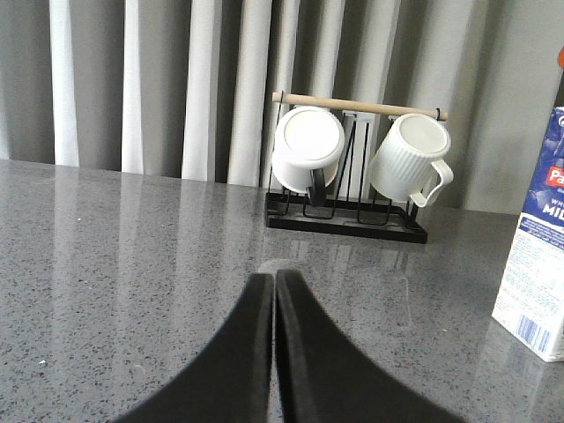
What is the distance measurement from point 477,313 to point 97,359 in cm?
34.3

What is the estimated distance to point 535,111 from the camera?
29.46 inches

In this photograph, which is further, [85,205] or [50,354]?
[85,205]

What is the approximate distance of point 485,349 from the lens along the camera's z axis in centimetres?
36.9

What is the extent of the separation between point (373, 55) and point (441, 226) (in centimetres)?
30.1

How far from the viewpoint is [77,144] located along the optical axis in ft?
2.483

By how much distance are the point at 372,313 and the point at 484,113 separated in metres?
0.537

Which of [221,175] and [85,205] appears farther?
[221,175]

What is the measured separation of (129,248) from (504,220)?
62.7 centimetres

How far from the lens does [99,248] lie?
46.6 cm

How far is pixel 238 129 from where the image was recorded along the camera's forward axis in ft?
2.481

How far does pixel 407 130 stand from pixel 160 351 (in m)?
0.392

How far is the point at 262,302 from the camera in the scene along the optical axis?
94mm

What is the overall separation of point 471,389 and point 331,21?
1.875ft

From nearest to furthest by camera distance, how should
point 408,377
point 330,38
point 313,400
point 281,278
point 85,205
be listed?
point 313,400, point 281,278, point 408,377, point 85,205, point 330,38

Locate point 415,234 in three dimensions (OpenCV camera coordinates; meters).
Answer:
(0.183, 0.059, 0.596)

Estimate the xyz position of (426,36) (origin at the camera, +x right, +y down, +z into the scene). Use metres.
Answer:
(0.243, -0.263, 0.735)

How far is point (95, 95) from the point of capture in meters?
0.756

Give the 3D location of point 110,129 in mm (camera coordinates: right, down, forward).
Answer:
(-311, -112, 787)

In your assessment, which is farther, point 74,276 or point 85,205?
point 85,205

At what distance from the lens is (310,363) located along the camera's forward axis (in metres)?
0.072

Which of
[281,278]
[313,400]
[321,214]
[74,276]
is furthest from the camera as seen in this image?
[321,214]

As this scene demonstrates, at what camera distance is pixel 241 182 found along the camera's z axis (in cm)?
78.4
